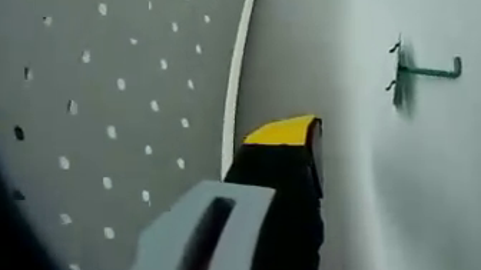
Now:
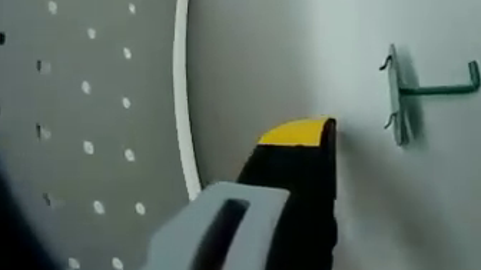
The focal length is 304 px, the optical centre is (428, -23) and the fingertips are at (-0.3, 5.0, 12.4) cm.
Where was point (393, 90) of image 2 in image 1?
[396, 66]
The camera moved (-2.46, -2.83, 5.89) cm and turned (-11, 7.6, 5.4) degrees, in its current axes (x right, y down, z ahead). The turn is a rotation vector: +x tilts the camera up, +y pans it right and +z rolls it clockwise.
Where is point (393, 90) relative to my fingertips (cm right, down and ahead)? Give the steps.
In image 1: (396, 66)
Lens distortion: small
Corrected for the turn = (396, 66) rotated by (11, -7.6, -5.4) degrees = (362, 11)
Disparity in y = 11 - 90 = -79 px
Pixels from centre = 11 - (-23) = 34 px
Depth = (focal length × move down - pixels from centre × move ahead) / disparity = (304 × (-2.83) - 34 × 5.89) / (-79) = (-860.32 - 200.26) / (-79) = -1060.58 / (-79) = 13.4 cm
Right of the camera ≈ -1.6 cm
Down from the camera ≈ 5.2 cm
From the fingertips = (right, down, depth) - fingertips = (-1.6, 5.2, 13.4) - (-0.3, 5.0, 12.4) = (-1.3, 0.2, 1.0) cm
Would the fingertips close on that exact spot? maybe
